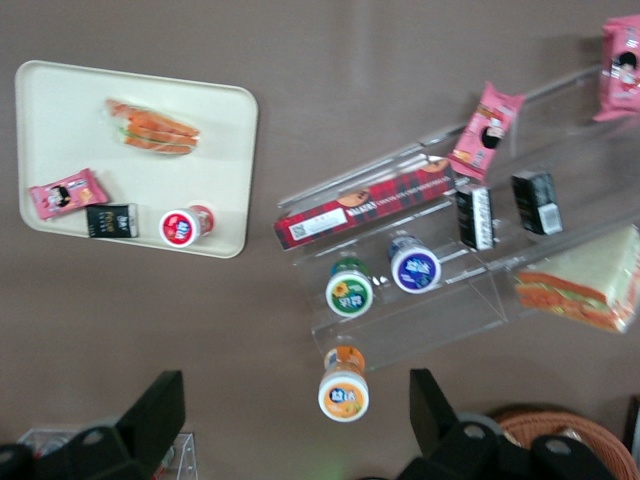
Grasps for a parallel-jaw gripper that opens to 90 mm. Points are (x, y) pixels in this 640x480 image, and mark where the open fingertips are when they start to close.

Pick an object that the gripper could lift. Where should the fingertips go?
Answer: [[177, 202], [197, 247]]

